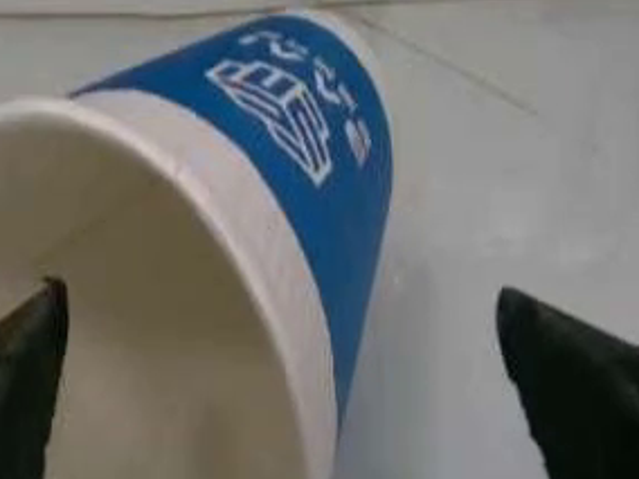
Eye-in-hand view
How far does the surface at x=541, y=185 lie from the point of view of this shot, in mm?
approx. 270 mm
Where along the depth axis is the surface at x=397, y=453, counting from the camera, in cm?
approx. 18.3 cm
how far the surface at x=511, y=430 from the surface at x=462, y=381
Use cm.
approx. 1.7 cm
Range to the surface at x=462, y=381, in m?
approx. 0.202 m
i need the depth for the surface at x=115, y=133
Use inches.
approx. 4.3 in
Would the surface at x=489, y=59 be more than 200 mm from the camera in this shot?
yes
